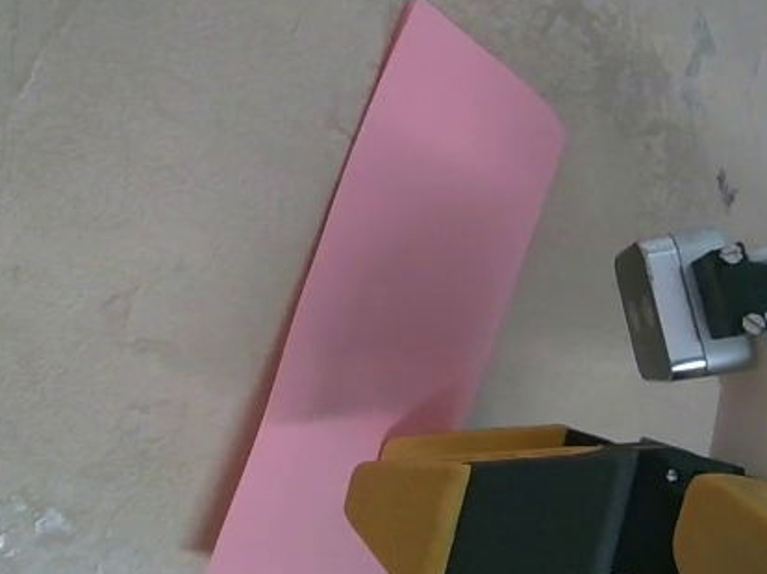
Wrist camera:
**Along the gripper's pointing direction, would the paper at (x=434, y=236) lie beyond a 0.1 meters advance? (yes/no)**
yes

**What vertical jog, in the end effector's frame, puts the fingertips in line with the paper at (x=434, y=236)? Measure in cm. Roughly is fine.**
down by 4 centimeters

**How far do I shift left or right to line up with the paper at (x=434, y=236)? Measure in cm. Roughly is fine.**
right by 4 centimeters

